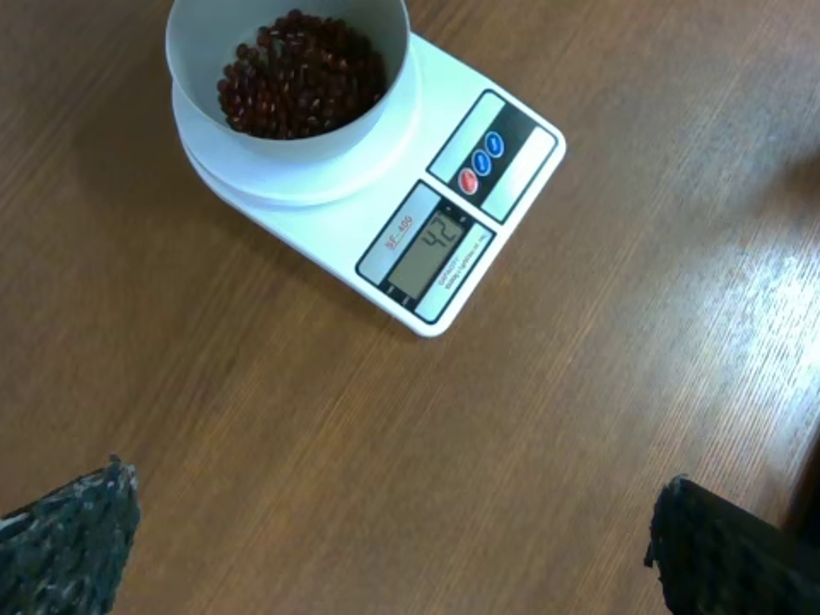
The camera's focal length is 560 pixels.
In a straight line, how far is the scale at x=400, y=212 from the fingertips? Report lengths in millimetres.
241 mm
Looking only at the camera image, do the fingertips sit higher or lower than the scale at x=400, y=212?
lower
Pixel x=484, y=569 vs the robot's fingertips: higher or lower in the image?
lower
